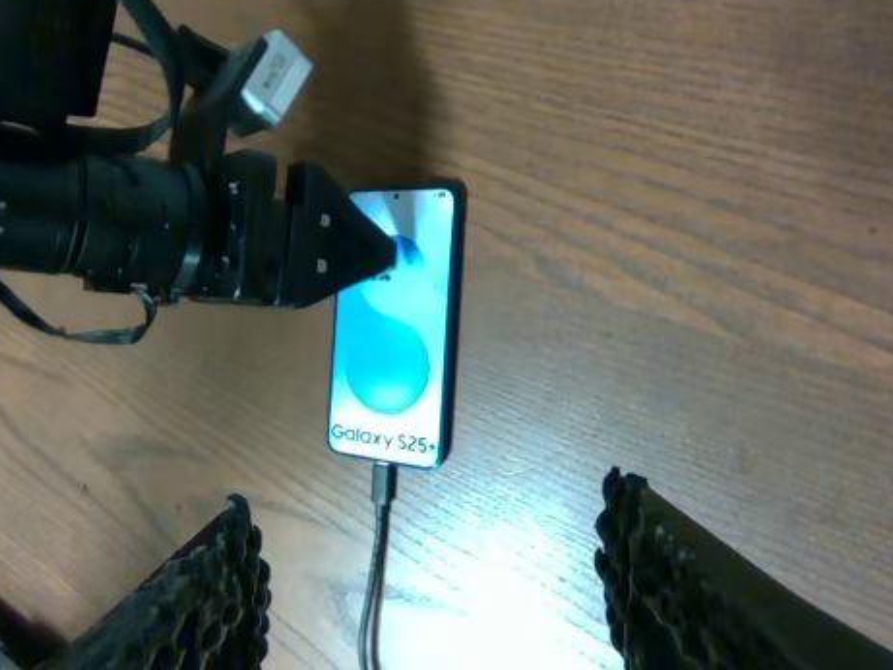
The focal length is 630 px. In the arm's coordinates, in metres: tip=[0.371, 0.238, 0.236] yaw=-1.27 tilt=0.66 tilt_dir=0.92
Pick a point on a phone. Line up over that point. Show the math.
Phone: pixel (398, 310)
Going straight down, the gripper lands at: (612, 431)
Error right in the image ≈ -0.114 m
Error up in the image ≈ 0.064 m
Image right, in the arm's axes = (cos(yaw), sin(yaw)) = (cos(-1.27), sin(-1.27)) = (0.296, -0.955)
Image up, in the arm's axes = (-sin(yaw), cos(yaw)) = (0.955, 0.296)
Move = error right × image right + error up × image up = -0.114 × (0.296, -0.955) + 0.064 × (0.955, 0.296) = (0.027, 0.128) m
New position = tip + move = (0.371, 0.238) + (0.027, 0.128) = (0.398, 0.366) m
Length of the move = √(0.027² + 0.128²) = 0.131 m
Lined up already (within 0.02 m)? 0.131 ≥ 0.02, so no
